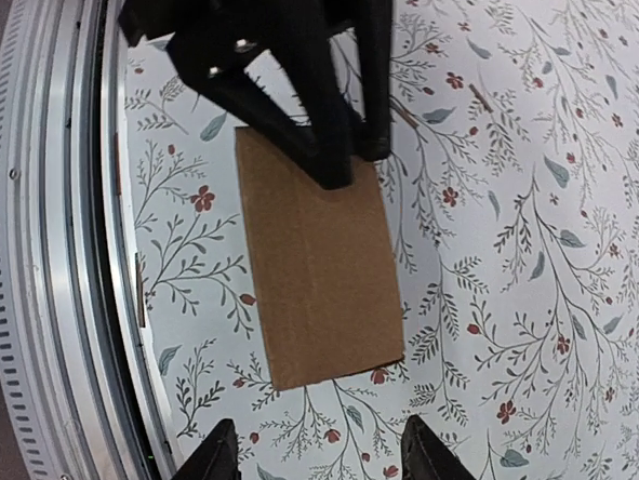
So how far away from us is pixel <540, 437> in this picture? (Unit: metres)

0.248 metres

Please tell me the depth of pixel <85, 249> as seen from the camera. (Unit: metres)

0.252 metres

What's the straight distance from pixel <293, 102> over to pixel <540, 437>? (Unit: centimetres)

34.9 centimetres

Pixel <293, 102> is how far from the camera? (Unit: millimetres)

272 millimetres

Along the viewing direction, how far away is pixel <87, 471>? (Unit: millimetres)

227 millimetres

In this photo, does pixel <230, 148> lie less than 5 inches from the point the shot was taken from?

No

